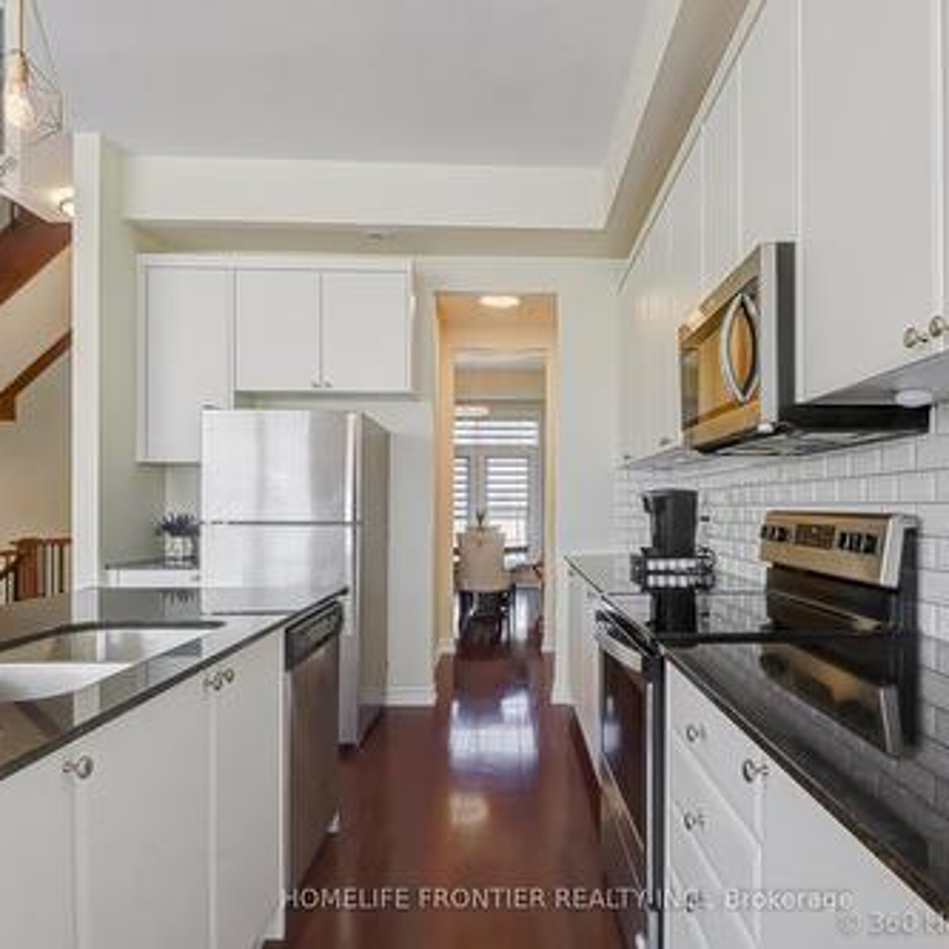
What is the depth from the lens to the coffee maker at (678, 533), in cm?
263.3
